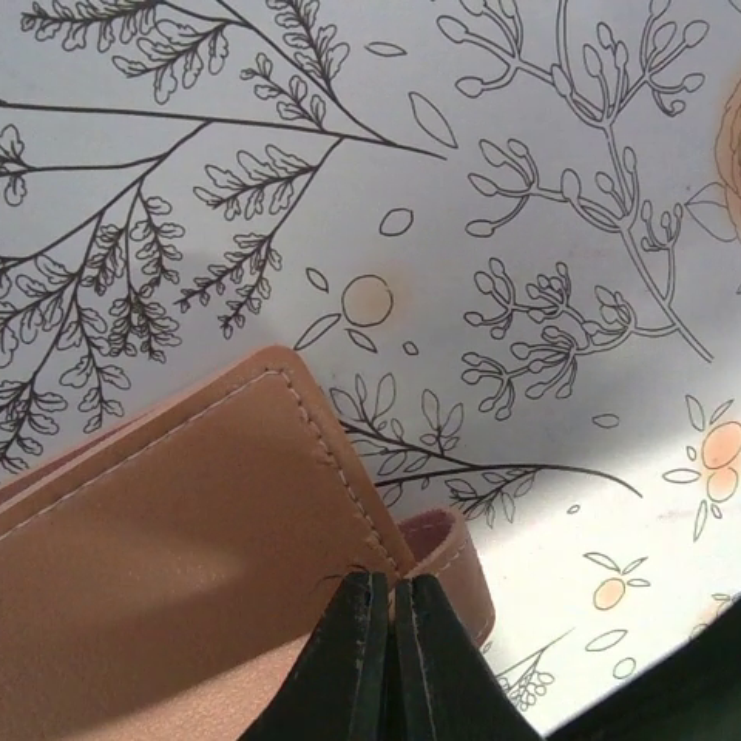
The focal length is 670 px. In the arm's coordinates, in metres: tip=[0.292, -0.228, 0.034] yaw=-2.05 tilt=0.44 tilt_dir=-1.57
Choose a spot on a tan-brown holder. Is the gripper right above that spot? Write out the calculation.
Tan-brown holder: at (93, 610)
Spot straight below the gripper: (335, 527)
Offset right in the picture ~ -0.039 m
Offset up in the picture ~ 0.007 m (measured in the arm's xy plane; from this camera angle, the point appears below the landing spot)
Picture right, in the arm's axes = (cos(yaw), sin(yaw)) = (cos(-2.05), sin(-2.05)) = (-0.461, -0.887)
Picture up, in the arm's axes = (-sin(yaw), cos(yaw)) = (0.887, -0.461)
Move = offset right * picture right + offset up * picture up = -0.039 * (-0.461, -0.887) + 0.007 * (0.887, -0.461) = (0.024, 0.031) m
Goal = tip + move = (0.292, -0.228) + (0.024, 0.031) = (0.316, -0.197) m
Distance to move = sqrt(0.024**2 + 0.031**2) = 0.039 m
Lined up (within 0.02 m)? 0.039 >= 0.02, so no
